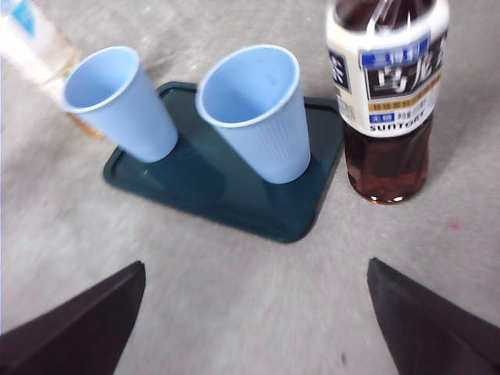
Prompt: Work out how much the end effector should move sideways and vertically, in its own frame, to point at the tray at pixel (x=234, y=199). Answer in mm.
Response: Left by 22 millimeters and down by 68 millimeters

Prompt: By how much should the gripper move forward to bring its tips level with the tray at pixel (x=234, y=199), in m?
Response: 0.221 meters

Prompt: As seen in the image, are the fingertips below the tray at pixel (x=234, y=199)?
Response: Yes

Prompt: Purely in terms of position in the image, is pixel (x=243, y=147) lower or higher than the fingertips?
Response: Higher

